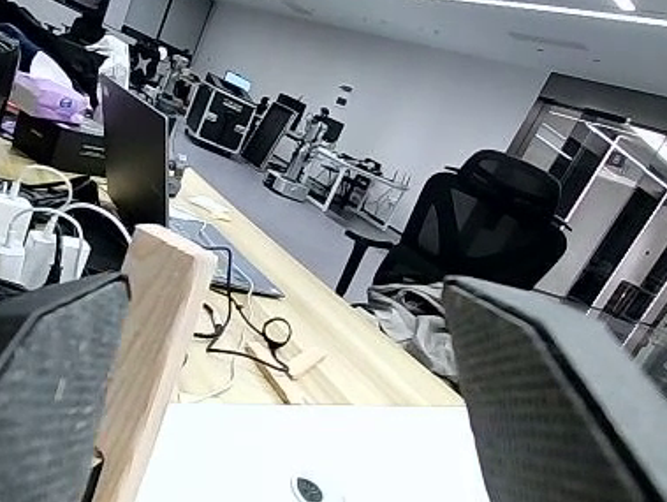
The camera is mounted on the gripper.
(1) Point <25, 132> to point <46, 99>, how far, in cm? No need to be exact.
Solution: roughly 8 centimetres
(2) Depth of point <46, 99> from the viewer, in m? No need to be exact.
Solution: It's about 1.02 metres away.
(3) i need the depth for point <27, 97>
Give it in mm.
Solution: Maybe 1009 millimetres.
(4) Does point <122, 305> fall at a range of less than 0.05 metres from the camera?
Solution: No.
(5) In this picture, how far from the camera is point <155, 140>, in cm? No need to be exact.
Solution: Close to 75 centimetres.
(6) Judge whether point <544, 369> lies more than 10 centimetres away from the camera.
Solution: No.
